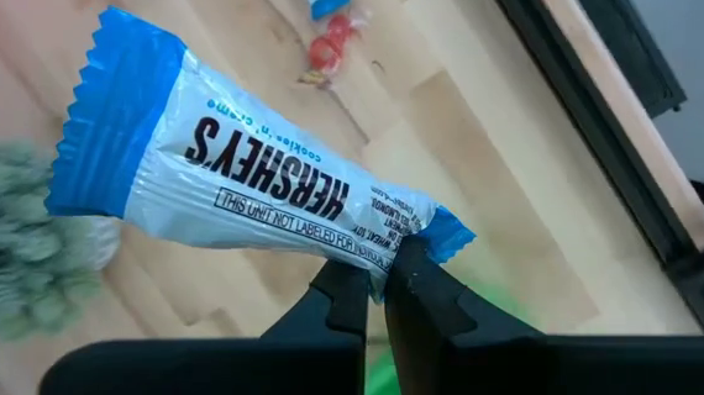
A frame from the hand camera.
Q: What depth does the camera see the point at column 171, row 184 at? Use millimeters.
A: 74 millimetres
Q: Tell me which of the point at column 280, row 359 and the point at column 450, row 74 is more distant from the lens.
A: the point at column 450, row 74
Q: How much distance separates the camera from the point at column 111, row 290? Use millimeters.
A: 369 millimetres
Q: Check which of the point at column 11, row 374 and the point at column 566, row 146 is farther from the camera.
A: the point at column 11, row 374
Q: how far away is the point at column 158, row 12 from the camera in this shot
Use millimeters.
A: 311 millimetres
